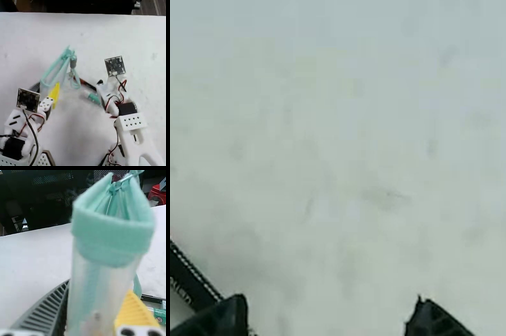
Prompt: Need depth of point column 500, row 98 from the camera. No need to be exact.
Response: Looks like 26 cm.

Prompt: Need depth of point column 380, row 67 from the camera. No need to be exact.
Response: Looks like 26 cm.

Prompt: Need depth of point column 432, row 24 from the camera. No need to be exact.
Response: Looks like 28 cm.

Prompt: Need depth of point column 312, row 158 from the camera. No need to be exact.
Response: Looks like 24 cm.

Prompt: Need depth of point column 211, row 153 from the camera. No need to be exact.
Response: Looks like 24 cm.

